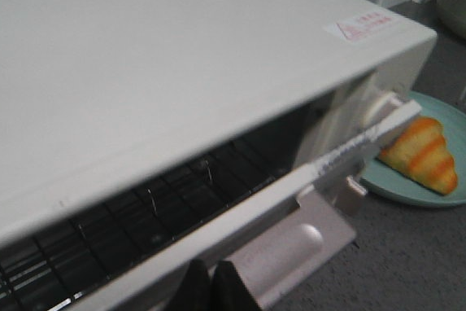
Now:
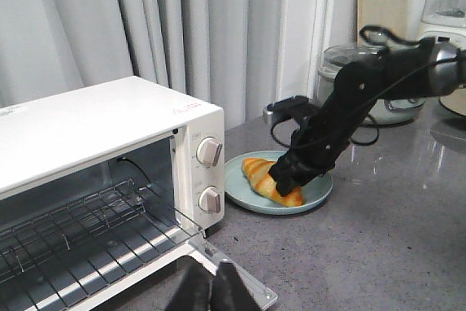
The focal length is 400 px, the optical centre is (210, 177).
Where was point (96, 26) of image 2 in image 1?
out of view
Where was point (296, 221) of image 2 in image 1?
[443, 219]
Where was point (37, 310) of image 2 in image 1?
out of view
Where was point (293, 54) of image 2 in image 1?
out of view
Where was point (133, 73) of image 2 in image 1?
out of view
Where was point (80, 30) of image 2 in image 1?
out of view
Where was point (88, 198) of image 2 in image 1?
hidden
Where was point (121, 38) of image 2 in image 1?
out of view
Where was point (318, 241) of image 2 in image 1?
out of view
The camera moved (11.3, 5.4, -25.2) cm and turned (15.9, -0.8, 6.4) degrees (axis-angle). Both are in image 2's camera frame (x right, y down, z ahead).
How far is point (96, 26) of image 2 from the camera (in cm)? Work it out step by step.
In image 1: out of view, so can't triangulate
Depth by eye ≈ 66.2 cm
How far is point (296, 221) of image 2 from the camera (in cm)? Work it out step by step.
In image 1: (443, 219)
Lens distortion: small
Without the rotation = (443, 219) rotated by (-15.9, 0.8, -6.4) degrees = (475, 309)
Parallax in x = 475 - 296 = 179 px
Pixels from centre = 475 - 210 = 265 px
Depth = (focal length * move right - pixels from centre * move ahead) / parallax = (400 * 11.3 - 265 * (-25.2)) / 179 = (4520 - (-6678)) / 179 = 11198 / 179 = 62.6 cm
